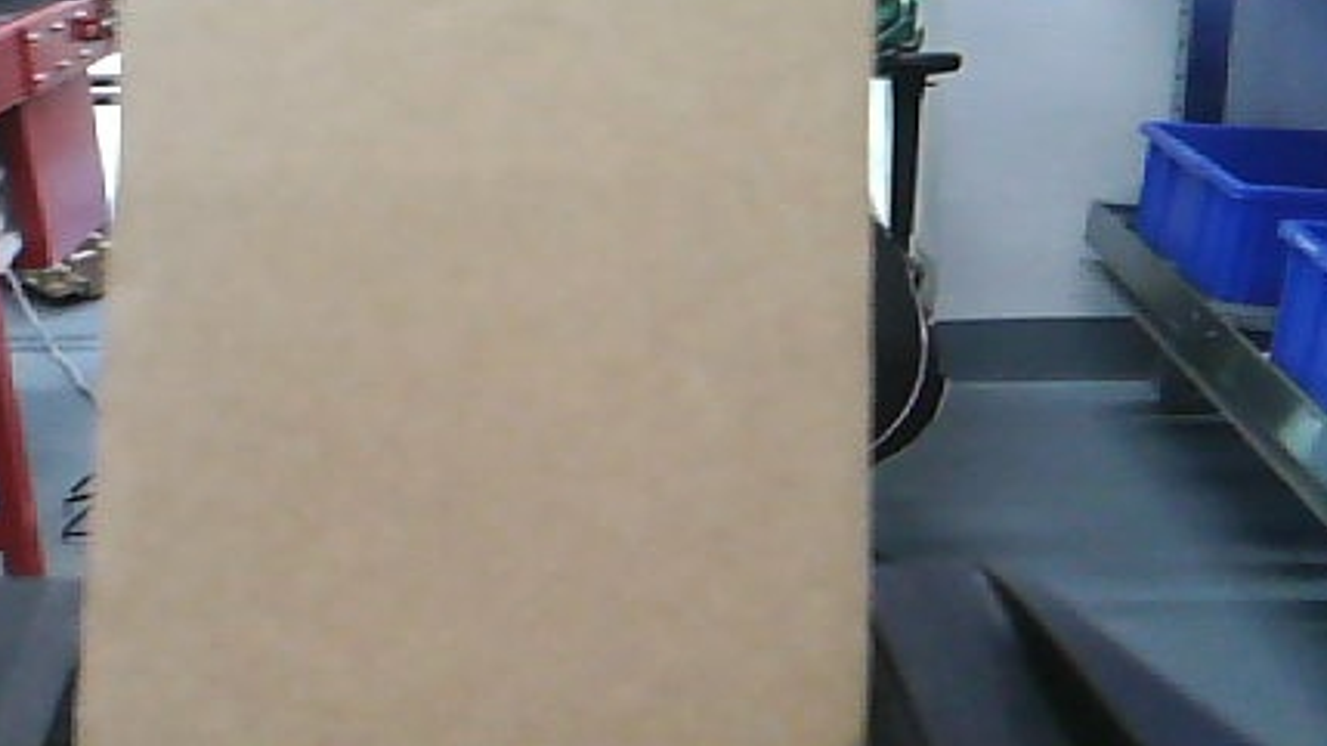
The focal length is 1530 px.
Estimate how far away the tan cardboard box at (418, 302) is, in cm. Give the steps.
True size ≈ 4.4 cm
Opposite edges: (109, 301), (867, 305)
Apparent size = √((867 - 109)² + (305 - 301)²) = 758 px
Distance from the camera = focal length × true size / apparent size = 1530 × 4.4 / 758 = 8.9 cm
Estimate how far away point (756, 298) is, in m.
0.088
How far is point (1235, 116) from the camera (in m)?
2.318
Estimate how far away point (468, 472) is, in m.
0.087
